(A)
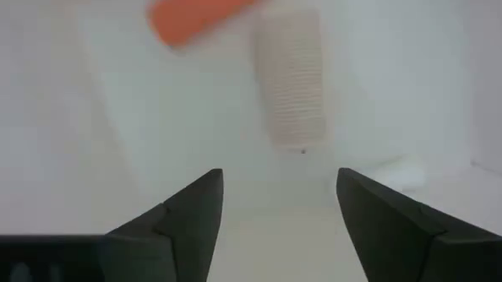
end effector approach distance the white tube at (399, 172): 12.6 centimetres
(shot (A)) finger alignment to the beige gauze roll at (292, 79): 2.0 centimetres to the right and 1.7 centimetres up
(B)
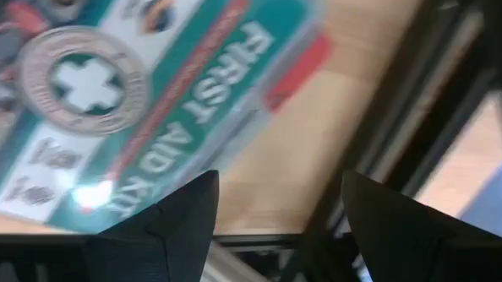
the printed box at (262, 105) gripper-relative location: 0.6 centimetres to the left, 1.2 centimetres up and 6.7 centimetres forward
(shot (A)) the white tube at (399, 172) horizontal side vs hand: right
